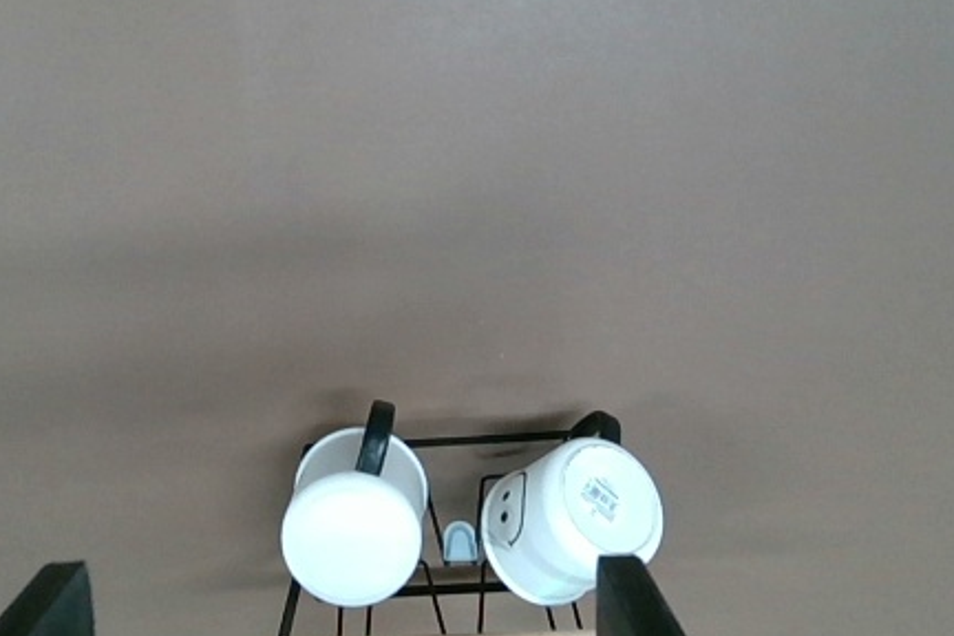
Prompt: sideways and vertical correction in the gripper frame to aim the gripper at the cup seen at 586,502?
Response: 12.6 centimeters to the right and 12.9 centimeters down

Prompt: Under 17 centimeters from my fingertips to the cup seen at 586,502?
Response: nope

